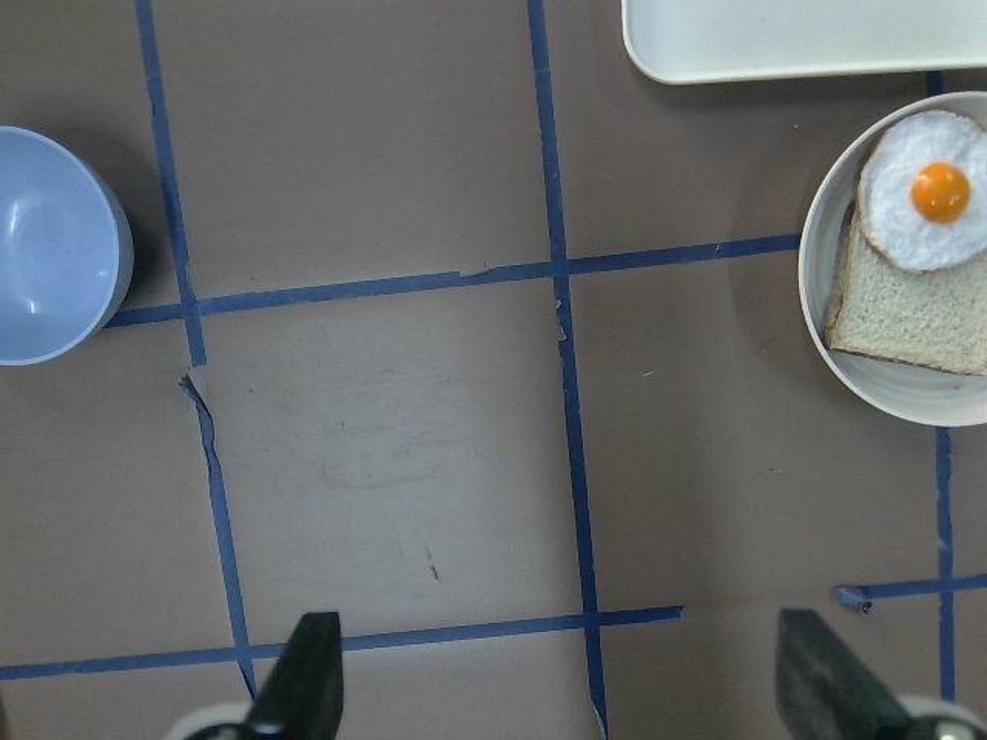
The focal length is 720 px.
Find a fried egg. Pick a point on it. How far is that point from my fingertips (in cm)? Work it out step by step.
Where the fingertips would meet: pixel (553, 629), depth ≈ 16.0 cm
Fried egg: pixel (922, 178), depth ≈ 41.7 cm
Ahead = object depth - fingertip depth = 41.7 - 16.0 = 25.7 cm
Right of the fingertips ≈ 23.6 cm
Down from the fingertips ≈ -17.1 cm
Total distance = √(ahead² + right² + down²) = √(25.7² + 23.6² + (-17.1)²) = 38.9 cm
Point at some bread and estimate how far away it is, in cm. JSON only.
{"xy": [892, 315], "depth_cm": 43.5}
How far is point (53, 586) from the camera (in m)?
0.486
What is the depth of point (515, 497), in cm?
47.6
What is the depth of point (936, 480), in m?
0.471
